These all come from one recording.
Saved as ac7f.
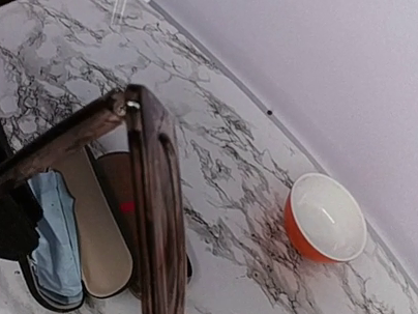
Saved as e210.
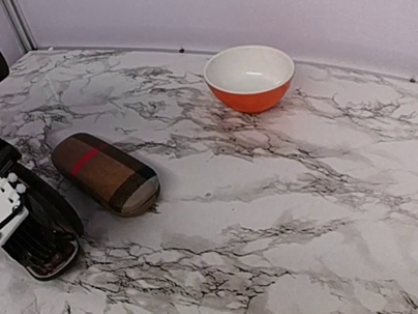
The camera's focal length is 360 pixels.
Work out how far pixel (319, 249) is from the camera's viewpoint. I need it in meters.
0.315
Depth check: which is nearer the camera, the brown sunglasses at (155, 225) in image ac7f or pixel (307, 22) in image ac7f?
brown sunglasses at (155, 225) in image ac7f
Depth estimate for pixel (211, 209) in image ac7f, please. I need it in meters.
0.411
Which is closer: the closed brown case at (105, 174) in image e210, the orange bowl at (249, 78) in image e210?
closed brown case
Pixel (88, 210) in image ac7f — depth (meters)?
0.319
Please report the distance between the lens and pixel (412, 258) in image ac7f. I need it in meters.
0.496
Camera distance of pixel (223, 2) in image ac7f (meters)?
0.595
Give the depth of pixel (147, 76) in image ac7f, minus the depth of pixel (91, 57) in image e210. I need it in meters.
-0.152
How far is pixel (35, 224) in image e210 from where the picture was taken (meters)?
0.232
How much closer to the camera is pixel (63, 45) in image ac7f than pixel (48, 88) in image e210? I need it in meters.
0.115
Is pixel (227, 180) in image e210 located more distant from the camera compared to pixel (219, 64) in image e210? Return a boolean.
False
